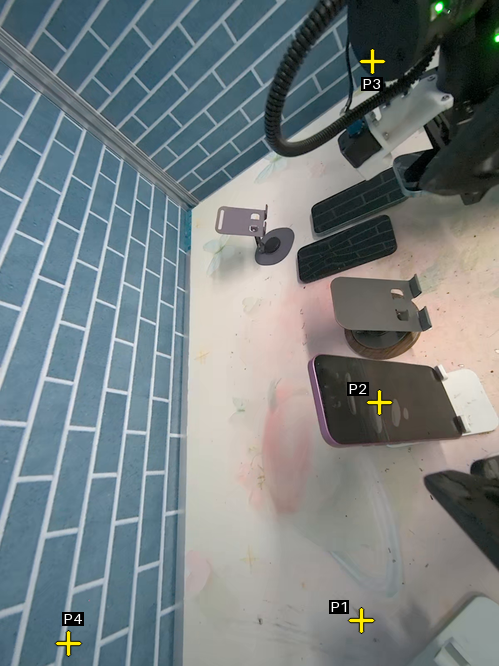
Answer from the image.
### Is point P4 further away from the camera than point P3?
yes

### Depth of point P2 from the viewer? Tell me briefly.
It's 221 mm away.

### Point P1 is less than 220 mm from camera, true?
no

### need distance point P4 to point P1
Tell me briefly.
Straight line: 307 mm.

